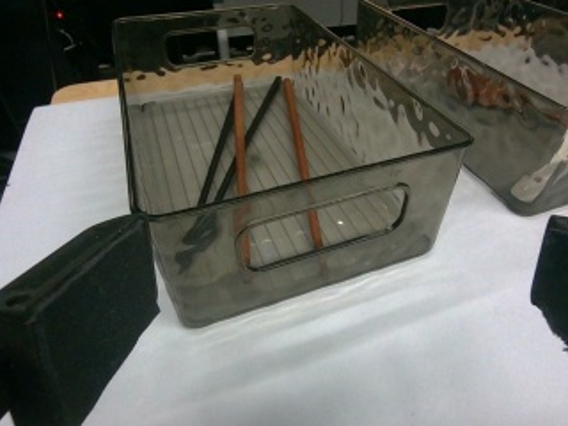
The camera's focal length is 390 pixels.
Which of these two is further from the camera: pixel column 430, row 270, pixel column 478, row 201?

pixel column 478, row 201

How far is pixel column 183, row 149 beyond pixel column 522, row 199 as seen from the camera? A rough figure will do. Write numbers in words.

seven centimetres

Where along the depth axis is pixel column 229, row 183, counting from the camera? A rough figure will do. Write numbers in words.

twenty-eight centimetres

